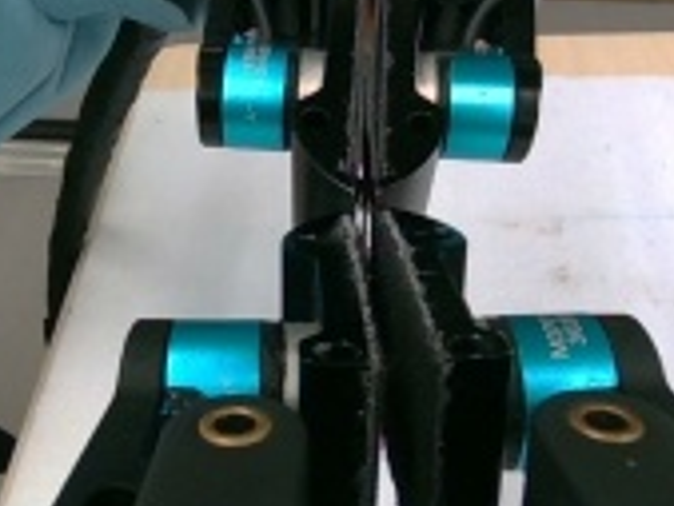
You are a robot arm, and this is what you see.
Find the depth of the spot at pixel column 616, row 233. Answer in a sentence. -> The depth of the spot at pixel column 616, row 233 is 45.4 cm.
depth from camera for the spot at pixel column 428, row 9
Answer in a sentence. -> Relative to the camera, the spot at pixel column 428, row 9 sits at a depth of 13.3 cm.
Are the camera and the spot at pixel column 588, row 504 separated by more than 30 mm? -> yes
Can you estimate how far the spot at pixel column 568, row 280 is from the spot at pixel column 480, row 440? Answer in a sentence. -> The segment joining the spot at pixel column 480, row 440 and the spot at pixel column 568, row 280 has a length of 36.6 cm.
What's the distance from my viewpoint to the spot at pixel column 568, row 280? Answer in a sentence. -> In camera coordinates, the spot at pixel column 568, row 280 has a depth of 43.2 cm.
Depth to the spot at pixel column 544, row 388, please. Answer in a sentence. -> The range from the camera to the spot at pixel column 544, row 388 is 8.4 cm.
